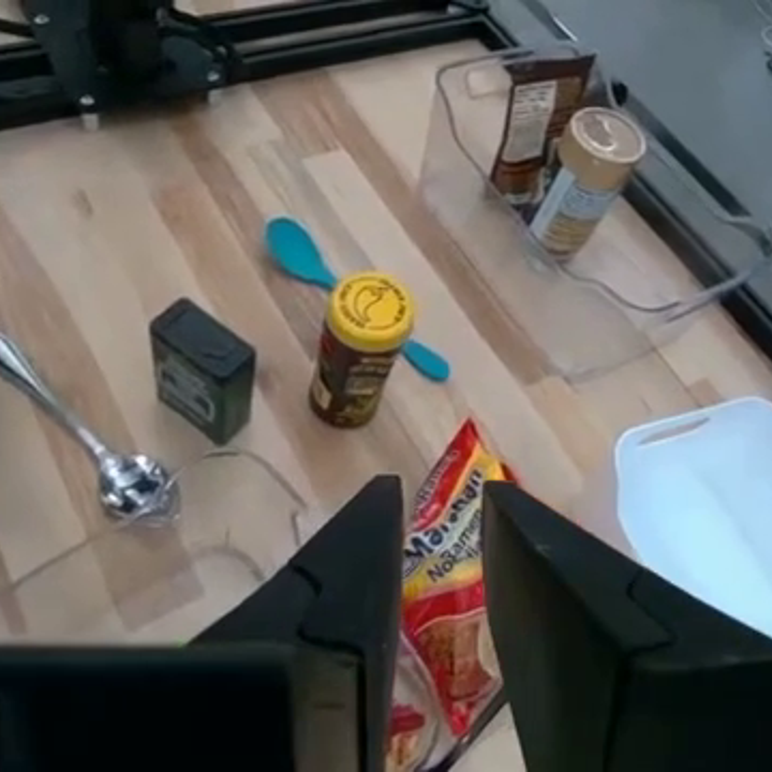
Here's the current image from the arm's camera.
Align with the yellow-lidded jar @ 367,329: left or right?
left
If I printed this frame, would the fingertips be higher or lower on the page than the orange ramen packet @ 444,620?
Higher
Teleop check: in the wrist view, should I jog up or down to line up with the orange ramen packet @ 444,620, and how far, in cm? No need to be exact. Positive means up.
-19
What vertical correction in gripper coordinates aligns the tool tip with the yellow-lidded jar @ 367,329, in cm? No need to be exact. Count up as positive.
-5
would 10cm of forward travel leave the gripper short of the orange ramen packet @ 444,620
Yes
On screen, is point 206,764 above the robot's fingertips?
No
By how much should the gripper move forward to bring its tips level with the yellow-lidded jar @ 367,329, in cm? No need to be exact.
28
